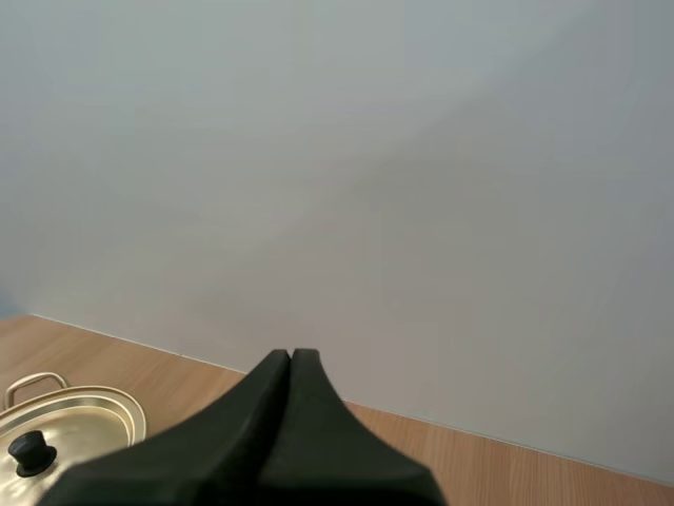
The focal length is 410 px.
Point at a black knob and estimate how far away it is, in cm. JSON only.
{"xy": [28, 448], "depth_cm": 31.7}
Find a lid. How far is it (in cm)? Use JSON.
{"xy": [64, 427], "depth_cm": 36.8}
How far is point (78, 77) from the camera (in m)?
0.41
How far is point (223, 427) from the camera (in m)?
0.07
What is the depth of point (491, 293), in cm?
35.2
